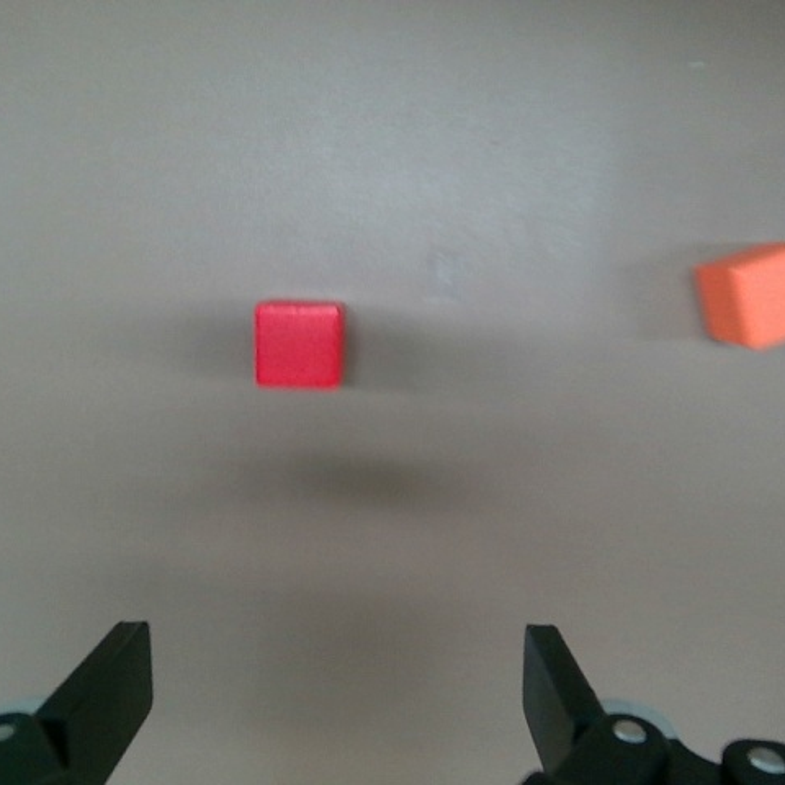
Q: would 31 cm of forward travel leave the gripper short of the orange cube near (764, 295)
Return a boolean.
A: false
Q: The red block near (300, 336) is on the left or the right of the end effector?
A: left
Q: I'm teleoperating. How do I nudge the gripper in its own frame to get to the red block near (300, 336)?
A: 3.6 cm left, then 8.1 cm up, then 21.1 cm forward
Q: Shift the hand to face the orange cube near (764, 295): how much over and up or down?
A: 23.2 cm right, then 10.5 cm up
